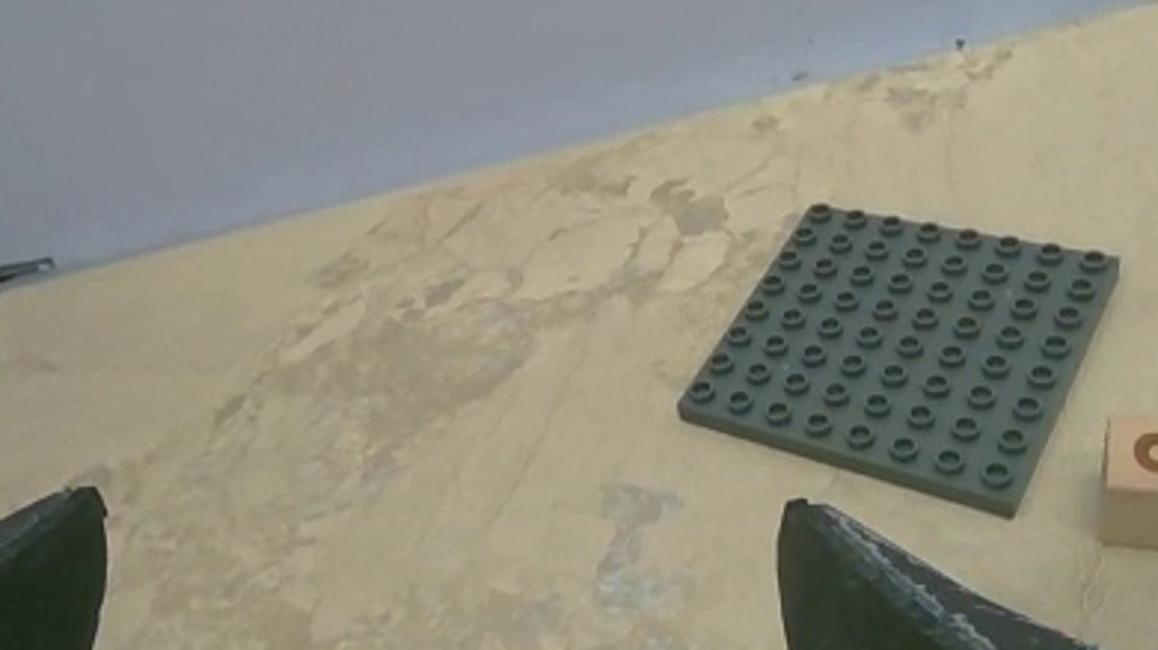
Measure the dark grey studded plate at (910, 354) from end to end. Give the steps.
Real size ≈ 12.6 cm
Opposite edges: (752, 294), (1068, 389)
Size in the image = √((1068 - 752)² + (389 - 294)²) = 330 px
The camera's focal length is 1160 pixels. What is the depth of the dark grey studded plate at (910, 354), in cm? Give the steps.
Depth = focal length · real size / size in the image = 1160 · 12.6 / 330 = 44.3 cm
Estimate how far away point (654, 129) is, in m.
0.61
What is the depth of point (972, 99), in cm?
55.2
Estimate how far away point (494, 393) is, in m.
0.50
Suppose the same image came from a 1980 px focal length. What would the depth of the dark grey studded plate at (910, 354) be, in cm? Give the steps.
Depth = focal length · real size / size in the image = 1980 · 12.6 / 330 = 75.6 cm
